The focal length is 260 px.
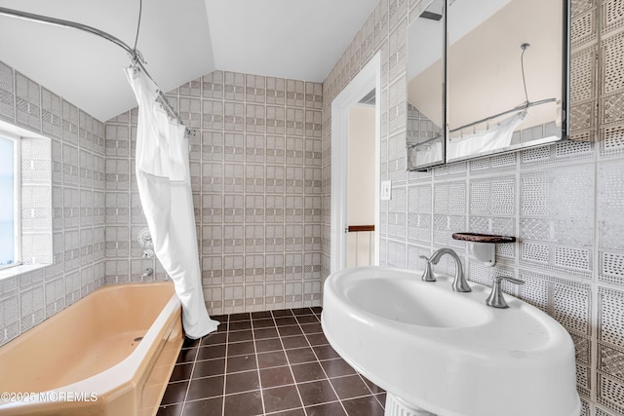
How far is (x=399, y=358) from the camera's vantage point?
1.75 feet

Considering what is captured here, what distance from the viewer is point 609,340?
24.3 inches

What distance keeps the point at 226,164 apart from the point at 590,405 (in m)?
2.61

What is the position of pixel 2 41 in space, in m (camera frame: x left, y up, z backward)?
(1.46, 0.79, -1.24)

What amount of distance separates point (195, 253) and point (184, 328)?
597mm

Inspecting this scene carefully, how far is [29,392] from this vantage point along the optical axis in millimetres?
1348

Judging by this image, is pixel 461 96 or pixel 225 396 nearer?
pixel 461 96

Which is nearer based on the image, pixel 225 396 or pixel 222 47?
pixel 225 396

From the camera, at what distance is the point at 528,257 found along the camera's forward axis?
2.61 ft

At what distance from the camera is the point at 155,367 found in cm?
136

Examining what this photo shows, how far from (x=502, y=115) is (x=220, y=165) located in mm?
2268

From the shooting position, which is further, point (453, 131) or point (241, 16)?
point (241, 16)

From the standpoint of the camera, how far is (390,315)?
3.25 ft

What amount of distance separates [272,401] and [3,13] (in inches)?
80.1

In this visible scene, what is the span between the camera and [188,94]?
2.47 meters

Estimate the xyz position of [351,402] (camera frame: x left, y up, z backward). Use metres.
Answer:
(-0.22, -1.08, -1.46)

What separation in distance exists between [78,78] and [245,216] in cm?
155

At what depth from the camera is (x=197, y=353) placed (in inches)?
76.4

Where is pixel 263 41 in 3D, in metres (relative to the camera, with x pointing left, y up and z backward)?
(0.39, 1.33, -2.10)

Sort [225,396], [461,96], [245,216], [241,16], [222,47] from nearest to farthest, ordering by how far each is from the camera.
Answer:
[461,96], [225,396], [241,16], [222,47], [245,216]

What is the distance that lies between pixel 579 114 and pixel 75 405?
5.79 feet

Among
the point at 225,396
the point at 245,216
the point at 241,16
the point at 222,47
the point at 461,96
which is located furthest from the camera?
the point at 245,216

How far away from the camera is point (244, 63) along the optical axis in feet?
7.97
